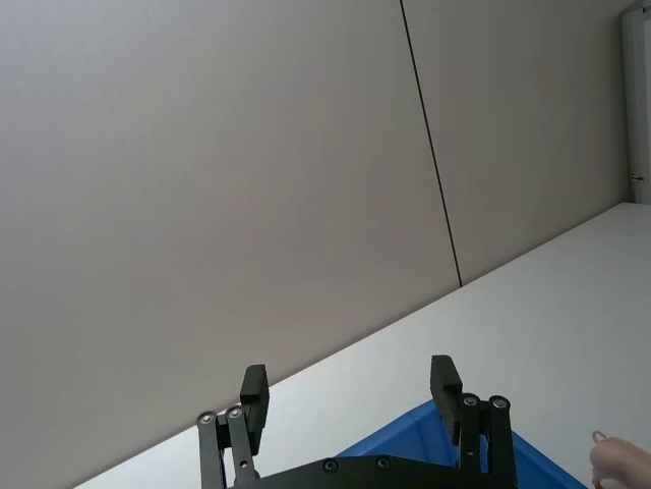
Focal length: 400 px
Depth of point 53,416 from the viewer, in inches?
~18.6 in

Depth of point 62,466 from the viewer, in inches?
~19.1 in

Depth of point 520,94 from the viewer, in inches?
~25.8 in

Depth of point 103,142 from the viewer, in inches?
~17.5 in

